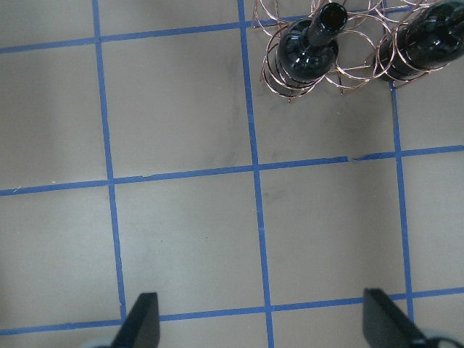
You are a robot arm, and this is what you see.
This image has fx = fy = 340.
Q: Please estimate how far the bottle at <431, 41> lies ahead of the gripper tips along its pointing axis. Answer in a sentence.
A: The approach depth from the fingertips to the bottle at <431, 41> is about 25.2 centimetres.
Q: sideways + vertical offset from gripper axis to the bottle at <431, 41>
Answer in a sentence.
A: In the wrist camera view, aligning the jaws with the bottle at <431, 41> takes a move of 22.1 centimetres right and 19.3 centimetres up.
